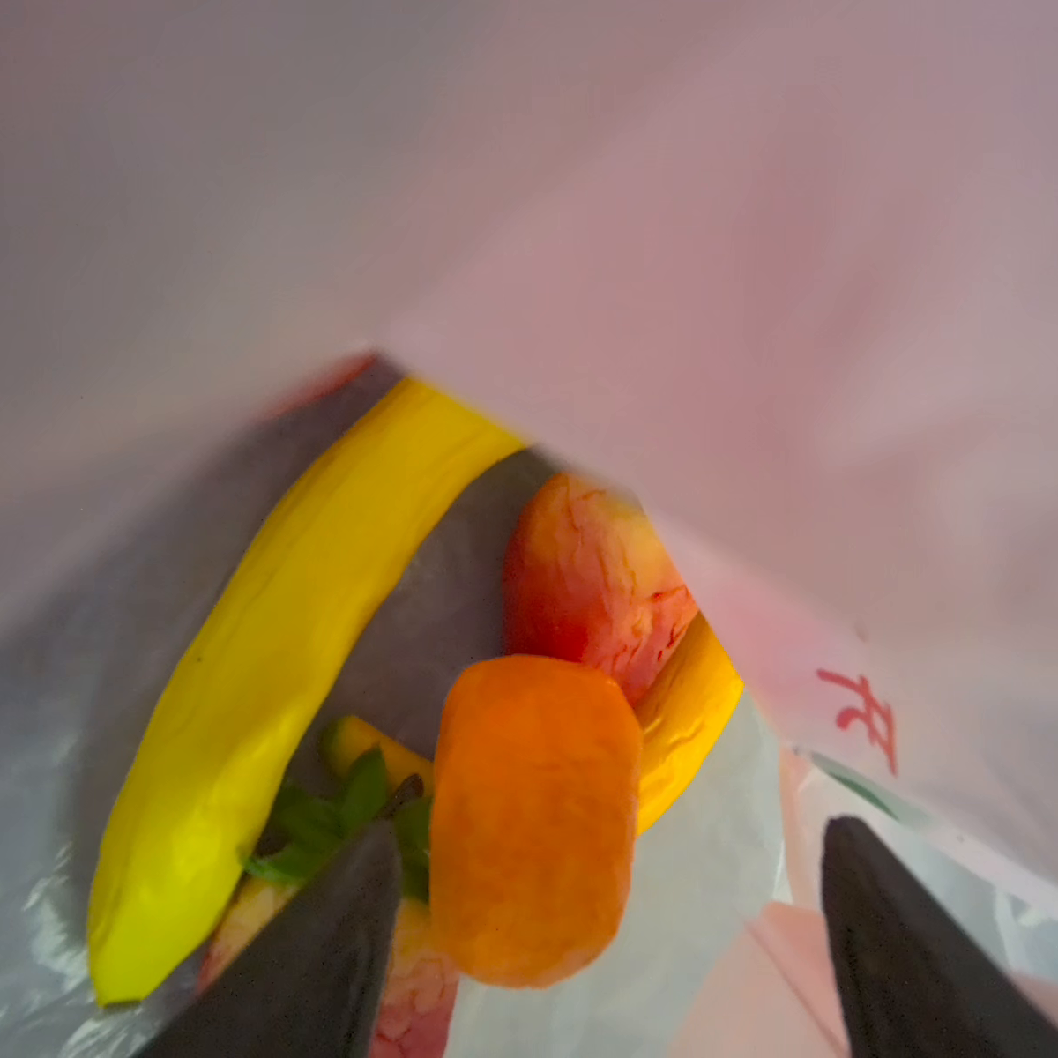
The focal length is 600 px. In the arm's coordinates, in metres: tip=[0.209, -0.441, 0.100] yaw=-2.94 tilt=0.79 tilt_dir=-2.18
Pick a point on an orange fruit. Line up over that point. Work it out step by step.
Orange fruit: at (534, 823)
Spot straight below the gripper: (538, 818)
Error right in the image ≈ -0.001 m
Error up in the image ≈ -0.001 m
Image right, in the arm's axes = (cos(yaw), sin(yaw)) = (cos(-2.94), sin(-2.94)) = (-0.980, -0.200)
Image up, in the arm's axes = (-sin(yaw), cos(yaw)) = (0.200, -0.980)
Move = error right × image right + error up × image up = -0.001 × (-0.980, -0.200) + (-0.001) × (0.200, -0.980) = (0.001, 0.001) m
Target = tip + move = (0.209, -0.441) + (0.001, 0.001) = (0.210, -0.440) m
Length of the move = √(0.001² + 0.001²) = 0.001 m
Lined up to begin with (within 0.02 m)? 0.001 < 0.02, so yes
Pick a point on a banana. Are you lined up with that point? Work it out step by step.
Banana: at (291, 659)
Spot straight below the gripper: (538, 818)
Error right in the image ≈ -0.037 m
Error up in the image ≈ 0.026 m
Image right, in the arm's axes = (cos(yaw), sin(yaw)) = (cos(-2.94), sin(-2.94)) = (-0.980, -0.200)
Image up, in the arm's axes = (-sin(yaw), cos(yaw)) = (0.200, -0.980)
Move = error right × image right + error up × image up = -0.037 × (-0.980, -0.200) + 0.026 × (0.200, -0.980) = (0.041, -0.018) m
Target = tip + move = (0.209, -0.441) + (0.041, -0.018) = (0.250, -0.459) m
Length of the move = √(0.041² + (-0.018)²) = 0.045 m
Lined up (within 0.02 m)? 0.045 ≥ 0.02, so no
